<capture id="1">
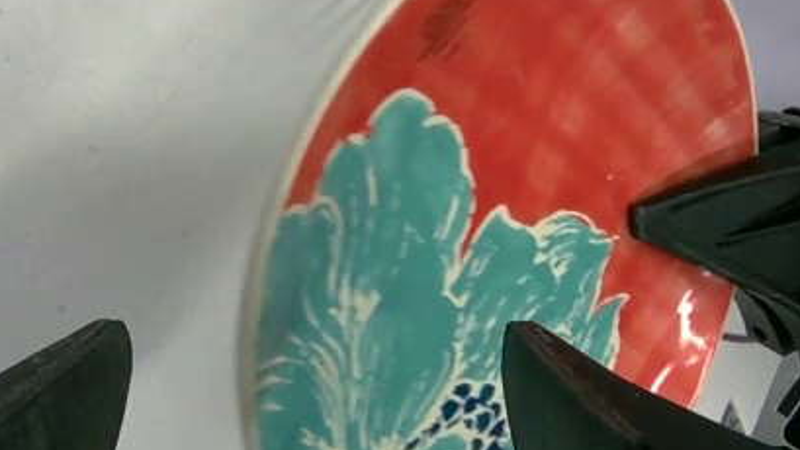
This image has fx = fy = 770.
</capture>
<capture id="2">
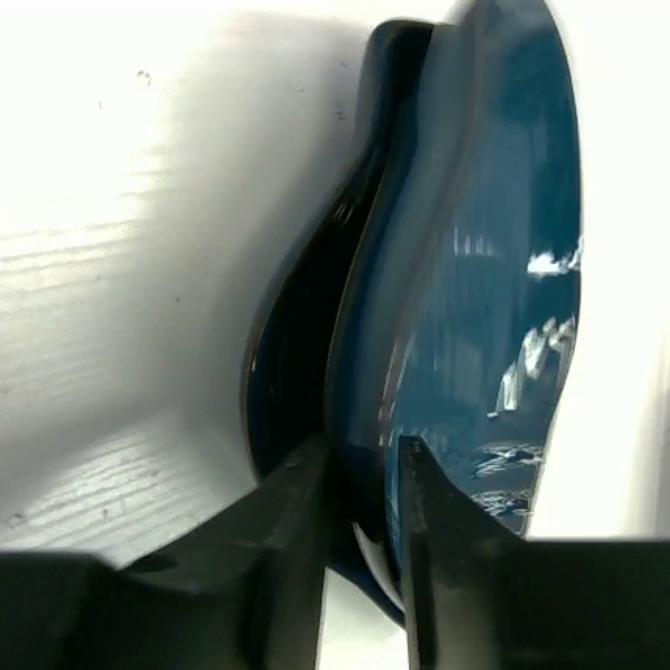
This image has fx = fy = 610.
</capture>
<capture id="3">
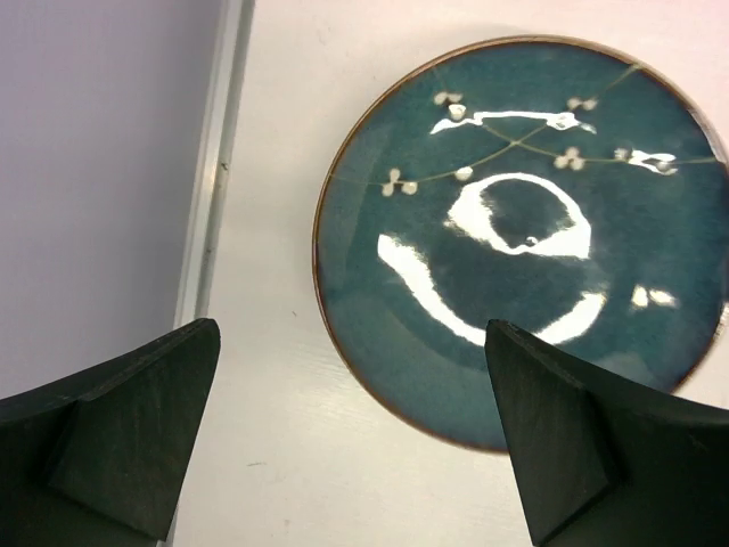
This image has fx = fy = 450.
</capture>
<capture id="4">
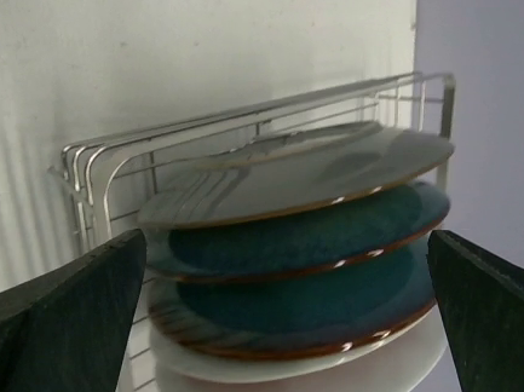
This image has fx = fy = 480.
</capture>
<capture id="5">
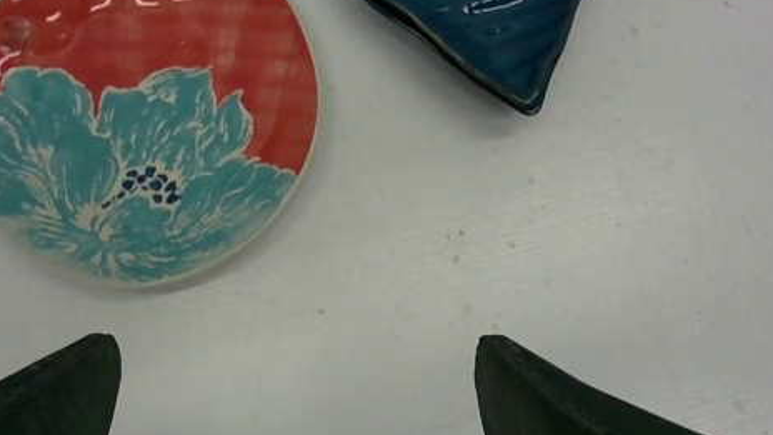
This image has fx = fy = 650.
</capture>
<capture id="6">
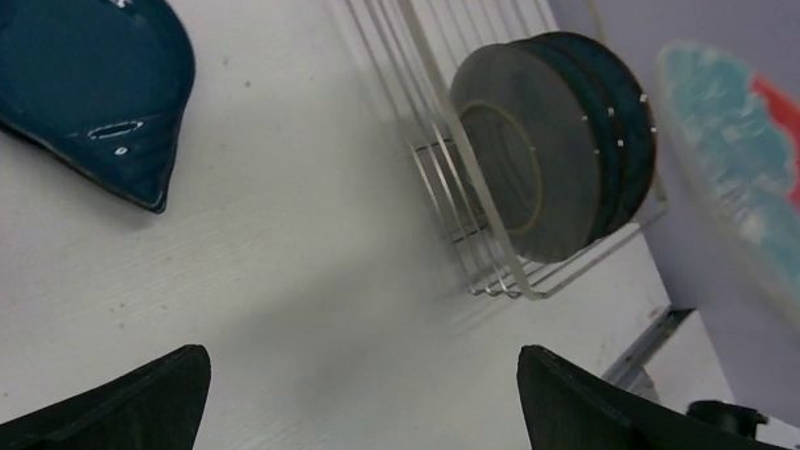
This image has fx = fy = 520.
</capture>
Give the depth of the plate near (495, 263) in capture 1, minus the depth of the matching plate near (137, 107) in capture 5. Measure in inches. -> -6.7 in.
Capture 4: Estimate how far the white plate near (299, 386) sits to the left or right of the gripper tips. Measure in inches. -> 0.2 in right.
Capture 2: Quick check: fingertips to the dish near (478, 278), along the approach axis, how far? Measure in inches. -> Approximately 1.4 in.
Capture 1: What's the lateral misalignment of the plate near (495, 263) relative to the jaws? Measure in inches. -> 2.0 in right.
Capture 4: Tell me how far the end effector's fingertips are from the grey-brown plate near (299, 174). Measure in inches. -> Approximately 4.2 in.
